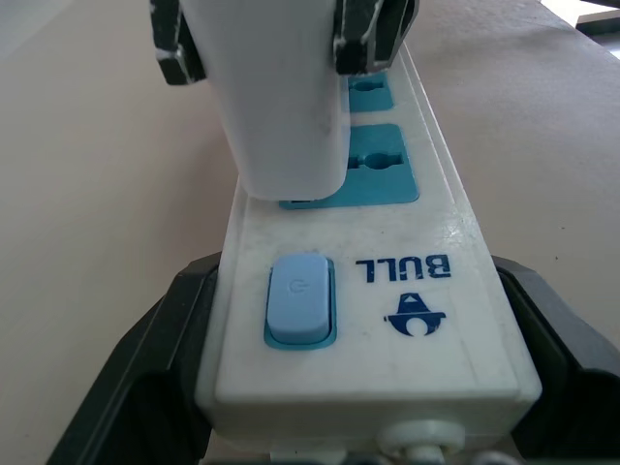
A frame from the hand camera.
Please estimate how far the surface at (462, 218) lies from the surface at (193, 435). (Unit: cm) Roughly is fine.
Approx. 7 cm
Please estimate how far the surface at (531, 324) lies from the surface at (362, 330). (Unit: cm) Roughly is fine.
Approx. 3 cm
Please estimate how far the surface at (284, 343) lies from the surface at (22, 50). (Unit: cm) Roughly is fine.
Approx. 35 cm
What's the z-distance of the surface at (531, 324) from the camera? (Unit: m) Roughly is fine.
Approx. 0.07 m
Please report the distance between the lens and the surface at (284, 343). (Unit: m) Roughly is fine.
Approx. 0.07 m
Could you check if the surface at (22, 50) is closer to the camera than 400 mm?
Yes
